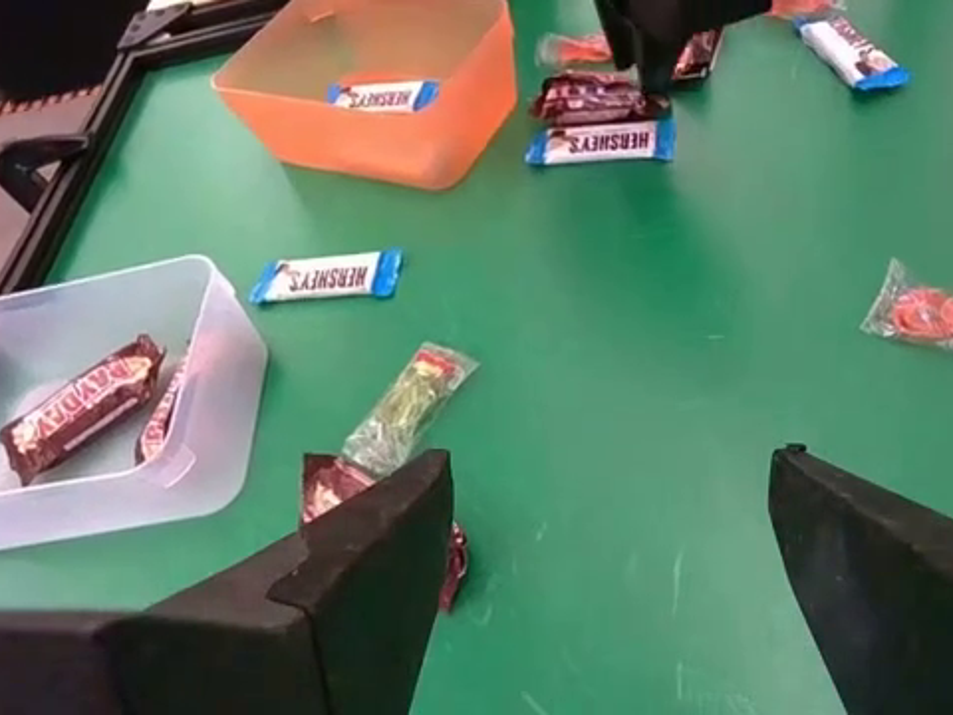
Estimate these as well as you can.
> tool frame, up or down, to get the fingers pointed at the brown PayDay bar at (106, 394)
down
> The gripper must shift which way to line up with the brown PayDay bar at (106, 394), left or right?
left
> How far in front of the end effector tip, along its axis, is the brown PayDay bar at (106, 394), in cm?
~22.6 cm
